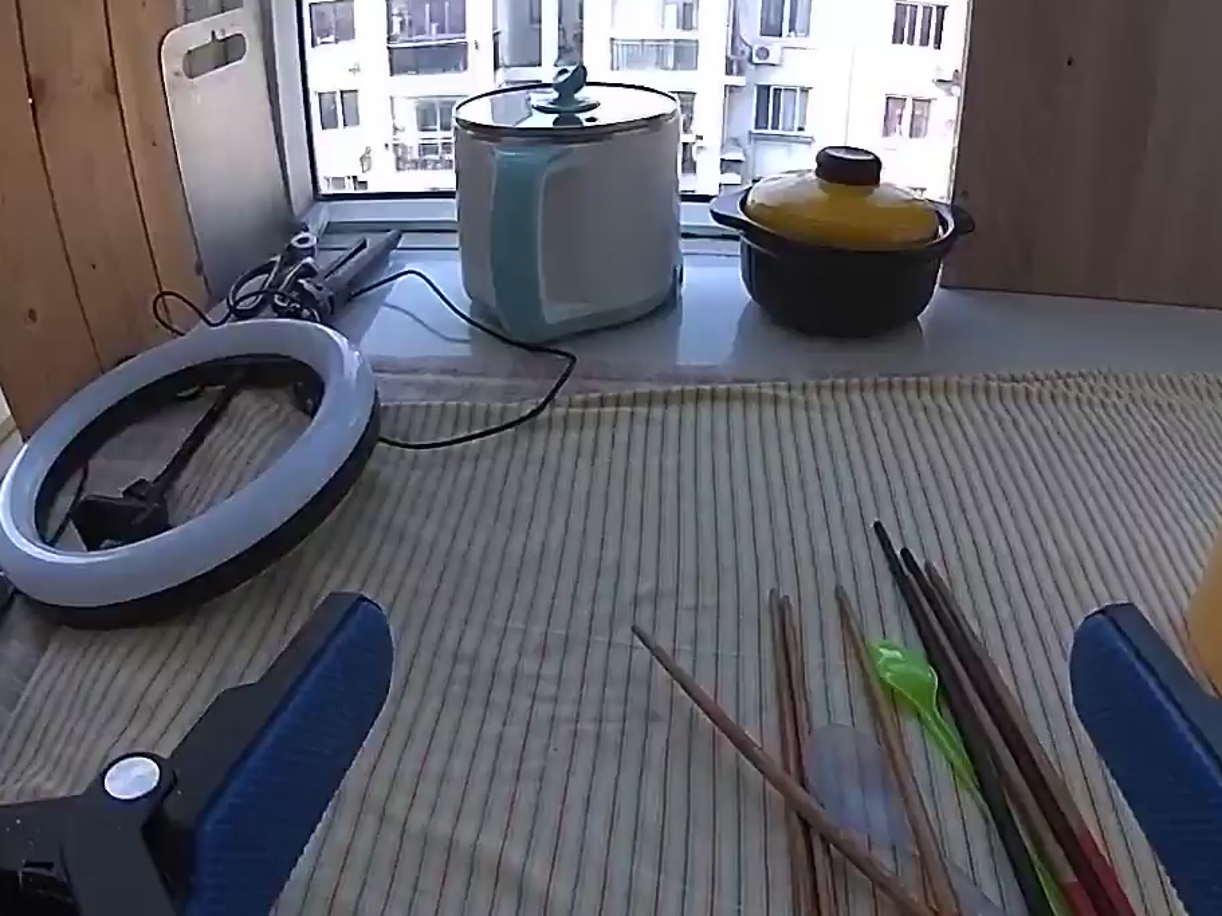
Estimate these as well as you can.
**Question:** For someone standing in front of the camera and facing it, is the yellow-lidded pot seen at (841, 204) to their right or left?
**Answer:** Left.

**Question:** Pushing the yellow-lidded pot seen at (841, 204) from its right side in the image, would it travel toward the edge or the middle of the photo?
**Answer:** The middle.

